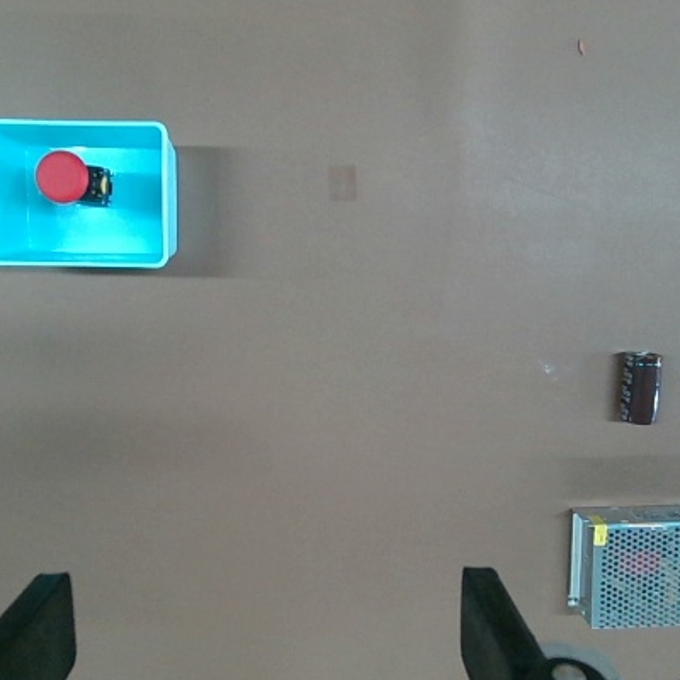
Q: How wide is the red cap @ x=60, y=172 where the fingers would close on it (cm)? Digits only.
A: 3.9
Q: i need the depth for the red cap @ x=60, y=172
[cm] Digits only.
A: 48.5
